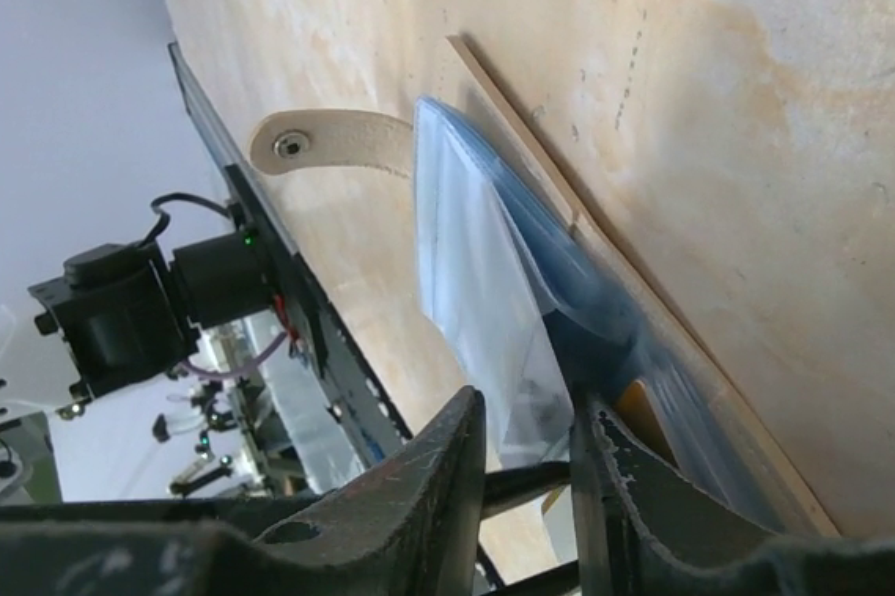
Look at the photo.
| fingertip-to-holder at <508, 235> distance (inches) | 1.4 |
